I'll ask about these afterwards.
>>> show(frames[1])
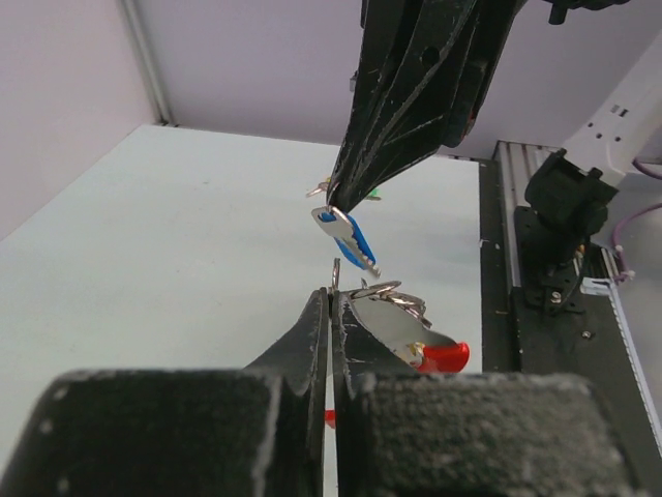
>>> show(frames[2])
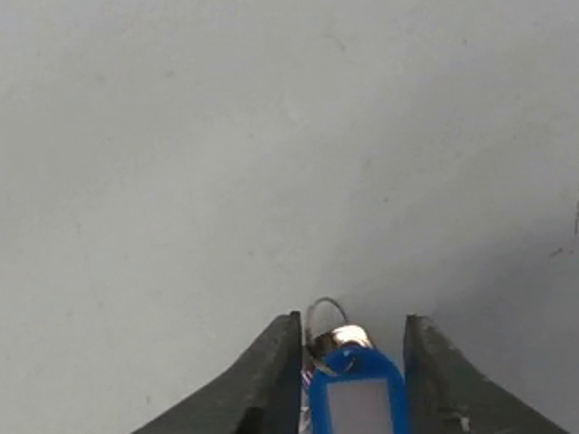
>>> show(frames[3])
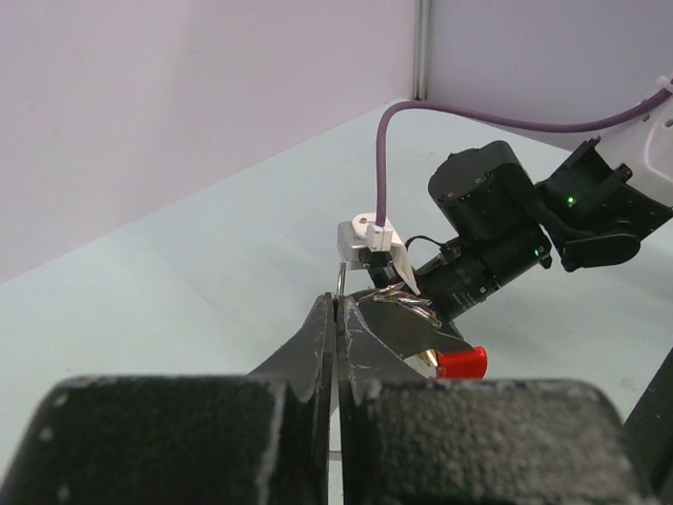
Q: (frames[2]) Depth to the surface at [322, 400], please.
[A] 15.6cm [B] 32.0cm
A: A
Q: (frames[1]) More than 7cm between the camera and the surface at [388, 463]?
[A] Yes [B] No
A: B
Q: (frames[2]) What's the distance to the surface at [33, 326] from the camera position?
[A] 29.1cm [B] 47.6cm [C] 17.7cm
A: C
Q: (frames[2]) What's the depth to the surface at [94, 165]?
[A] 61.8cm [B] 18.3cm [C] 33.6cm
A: B
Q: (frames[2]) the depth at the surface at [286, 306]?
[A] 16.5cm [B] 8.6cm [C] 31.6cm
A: A
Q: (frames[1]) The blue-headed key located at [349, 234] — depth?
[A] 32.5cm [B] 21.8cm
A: B
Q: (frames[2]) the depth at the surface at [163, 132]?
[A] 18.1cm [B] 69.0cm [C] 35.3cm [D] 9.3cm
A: A
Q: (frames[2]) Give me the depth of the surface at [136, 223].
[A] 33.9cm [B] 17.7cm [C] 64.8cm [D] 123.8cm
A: B
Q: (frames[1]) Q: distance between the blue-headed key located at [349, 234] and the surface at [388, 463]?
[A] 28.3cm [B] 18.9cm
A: B
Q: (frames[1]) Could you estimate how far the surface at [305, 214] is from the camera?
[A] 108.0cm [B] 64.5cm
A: B
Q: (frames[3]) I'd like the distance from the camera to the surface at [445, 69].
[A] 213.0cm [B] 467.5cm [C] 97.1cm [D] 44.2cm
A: C
